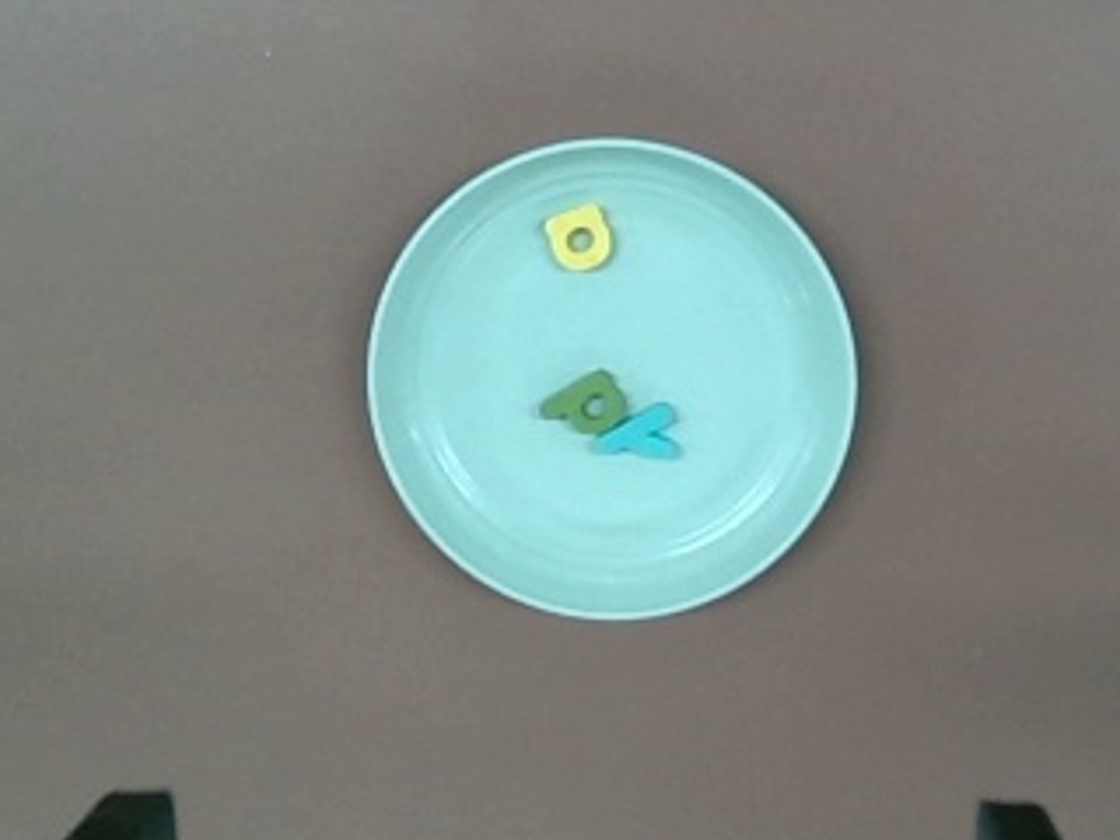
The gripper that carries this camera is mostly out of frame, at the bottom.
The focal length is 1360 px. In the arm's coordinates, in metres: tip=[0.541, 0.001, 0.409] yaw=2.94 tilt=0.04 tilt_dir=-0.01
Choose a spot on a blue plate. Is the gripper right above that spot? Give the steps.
Blue plate: pixel (712, 313)
Spot straight below the gripper: (679, 360)
Offset right in the image: about 0.014 m
Offset up in the image: about 0.020 m
Image right, in the arm's axes = (cos(yaw), sin(yaw)) = (cos(2.94), sin(2.94)) = (-0.980, 0.200)
Image up, in the arm's axes = (-sin(yaw), cos(yaw)) = (-0.200, -0.980)
Move = offset right * image right + offset up * image up = 0.014 * (-0.980, 0.200) + 0.020 * (-0.200, -0.980) = (-0.018, -0.017) m
Goal = tip + move = (0.541, 0.001) + (-0.018, -0.017) = (0.523, -0.016) m
Distance to move = sqrt((-0.018)^2 + (-0.017)^2) = 0.025 m
Lined up (within 0.02 m)? 0.025 >= 0.02, so no
